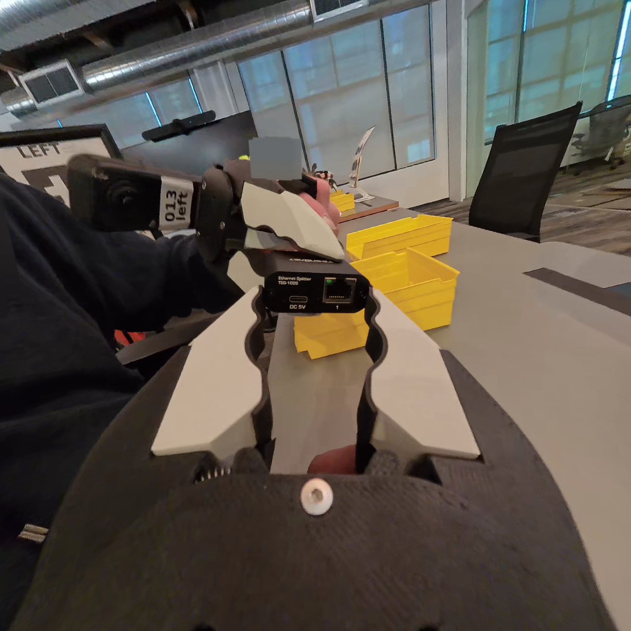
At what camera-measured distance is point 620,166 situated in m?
3.83

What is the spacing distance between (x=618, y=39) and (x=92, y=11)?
674.4 cm

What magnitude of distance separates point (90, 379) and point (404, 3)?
576.2 centimetres

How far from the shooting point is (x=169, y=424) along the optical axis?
2.61 inches

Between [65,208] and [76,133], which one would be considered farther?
[76,133]

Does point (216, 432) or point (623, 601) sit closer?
point (216, 432)

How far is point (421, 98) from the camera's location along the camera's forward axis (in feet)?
14.27

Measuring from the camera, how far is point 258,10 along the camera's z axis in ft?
10.81

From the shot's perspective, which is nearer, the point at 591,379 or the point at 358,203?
the point at 591,379

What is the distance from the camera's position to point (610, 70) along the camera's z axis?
4.04m

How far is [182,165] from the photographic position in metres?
3.31

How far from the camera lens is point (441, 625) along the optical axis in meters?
0.04

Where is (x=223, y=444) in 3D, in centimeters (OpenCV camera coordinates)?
(-2.2, 3.1, 6.4)

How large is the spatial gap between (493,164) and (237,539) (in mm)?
1708

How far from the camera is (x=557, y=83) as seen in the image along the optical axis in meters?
4.12

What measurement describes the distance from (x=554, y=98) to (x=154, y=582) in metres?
6.64

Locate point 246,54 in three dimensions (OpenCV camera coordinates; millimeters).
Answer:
(-1037, -3932, 3987)
